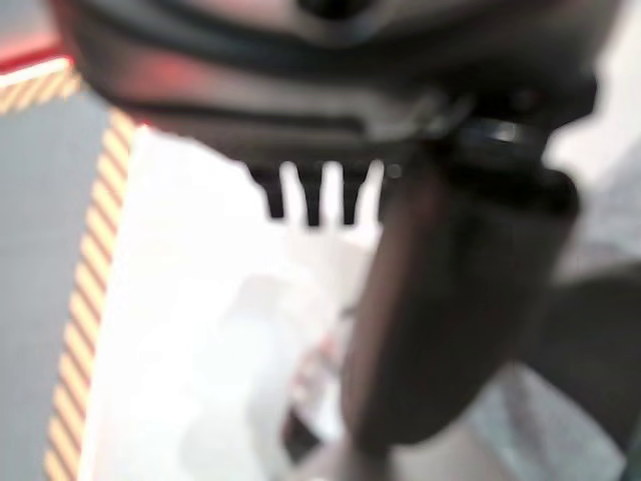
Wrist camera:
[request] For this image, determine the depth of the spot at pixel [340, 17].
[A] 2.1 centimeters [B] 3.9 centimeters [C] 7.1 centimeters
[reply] B
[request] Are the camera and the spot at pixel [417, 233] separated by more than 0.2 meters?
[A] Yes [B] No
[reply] B
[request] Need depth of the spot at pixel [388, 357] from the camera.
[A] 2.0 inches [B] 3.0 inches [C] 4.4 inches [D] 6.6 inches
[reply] B
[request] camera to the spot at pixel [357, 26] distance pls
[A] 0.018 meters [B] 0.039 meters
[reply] B
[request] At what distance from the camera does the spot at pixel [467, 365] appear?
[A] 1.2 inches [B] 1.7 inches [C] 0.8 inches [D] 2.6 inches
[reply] D
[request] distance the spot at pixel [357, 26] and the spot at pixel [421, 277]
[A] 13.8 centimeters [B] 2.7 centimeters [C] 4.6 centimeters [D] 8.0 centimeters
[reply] C
